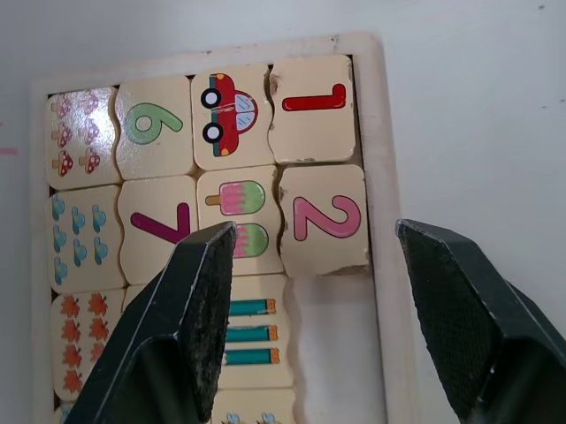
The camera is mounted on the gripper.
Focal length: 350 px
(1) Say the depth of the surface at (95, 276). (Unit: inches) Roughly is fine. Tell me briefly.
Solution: The camera is separated from the surface at (95, 276) by 5 inches.
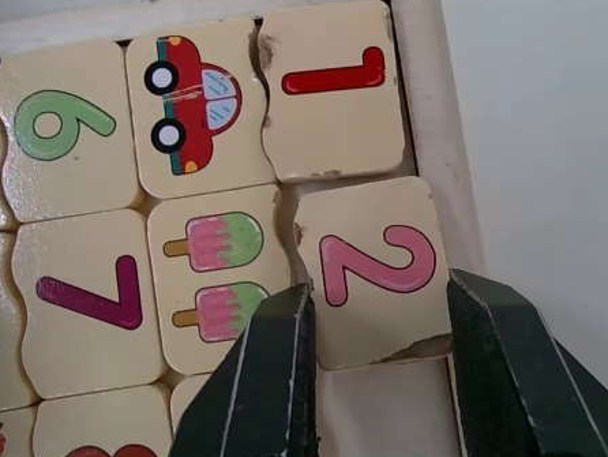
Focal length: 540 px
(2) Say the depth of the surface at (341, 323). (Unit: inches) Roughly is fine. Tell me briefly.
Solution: The camera is separated from the surface at (341, 323) by 4 inches.
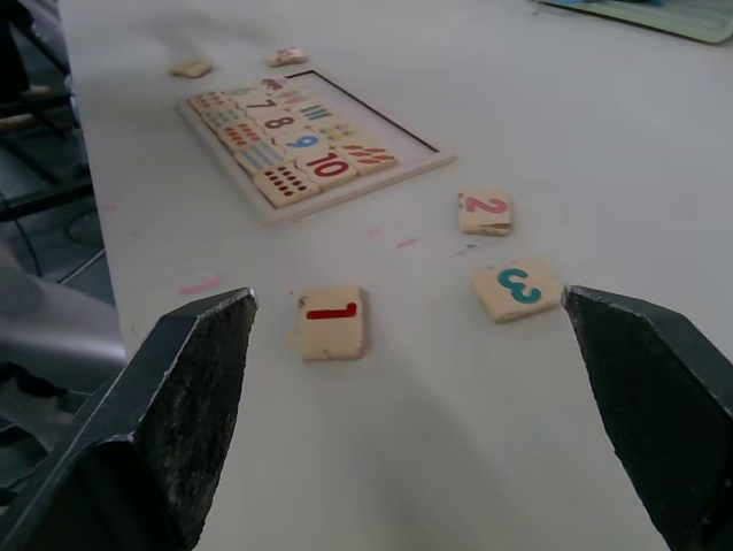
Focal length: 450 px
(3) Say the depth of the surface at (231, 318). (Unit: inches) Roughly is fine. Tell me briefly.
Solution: The camera is separated from the surface at (231, 318) by 3 inches.
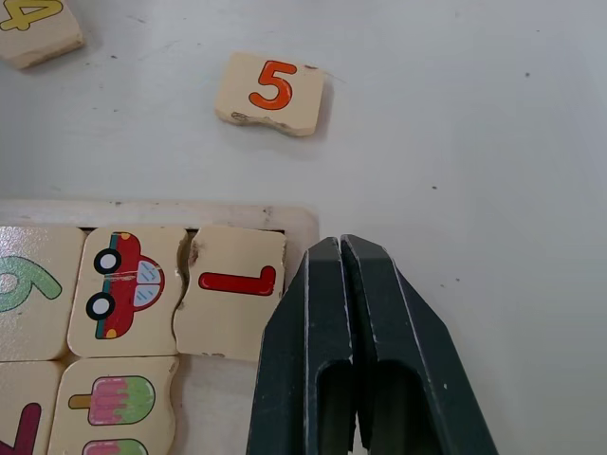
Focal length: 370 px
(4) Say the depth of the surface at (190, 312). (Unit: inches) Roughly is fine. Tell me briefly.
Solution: The camera is separated from the surface at (190, 312) by 4 inches.
